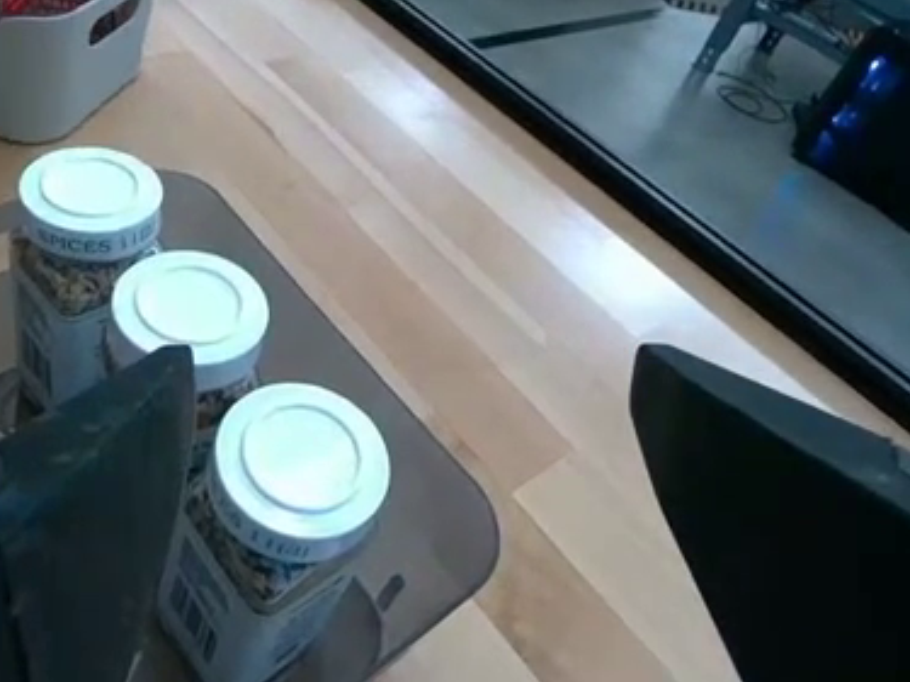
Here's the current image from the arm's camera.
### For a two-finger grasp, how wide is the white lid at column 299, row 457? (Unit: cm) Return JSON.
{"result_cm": 4.3}

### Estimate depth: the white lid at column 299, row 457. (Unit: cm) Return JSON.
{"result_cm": 19.7}

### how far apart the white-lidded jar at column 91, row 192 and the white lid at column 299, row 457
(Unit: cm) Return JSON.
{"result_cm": 11.3}

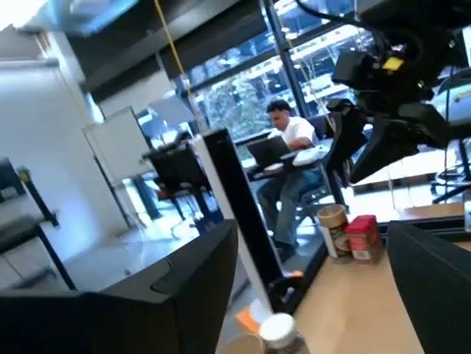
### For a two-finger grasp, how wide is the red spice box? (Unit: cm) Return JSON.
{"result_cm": 6.3}

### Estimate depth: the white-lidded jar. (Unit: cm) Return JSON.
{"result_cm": 36.8}

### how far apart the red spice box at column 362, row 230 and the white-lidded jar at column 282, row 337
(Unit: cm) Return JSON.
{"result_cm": 30.0}

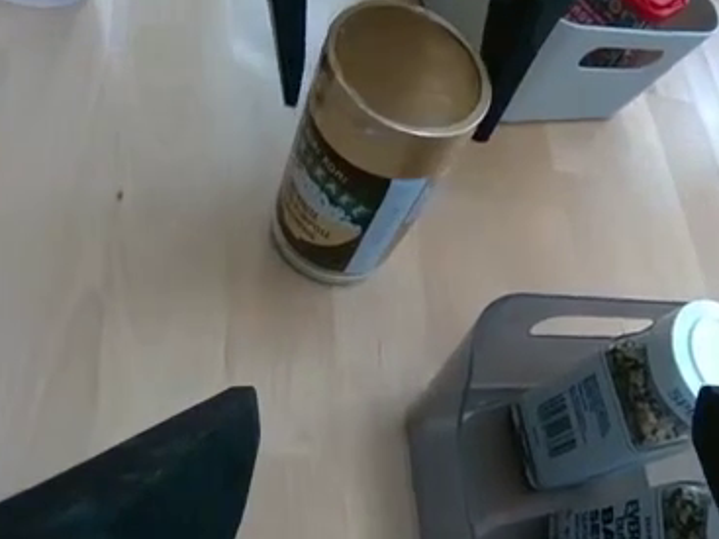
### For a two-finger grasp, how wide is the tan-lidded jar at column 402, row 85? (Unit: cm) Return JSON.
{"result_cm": 5.3}

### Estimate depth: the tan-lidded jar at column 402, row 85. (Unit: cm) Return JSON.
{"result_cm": 21.7}

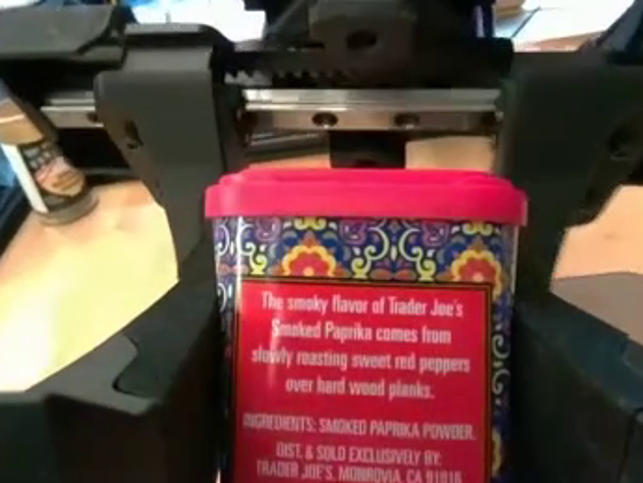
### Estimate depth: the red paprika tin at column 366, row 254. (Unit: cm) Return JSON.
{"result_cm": 8.1}

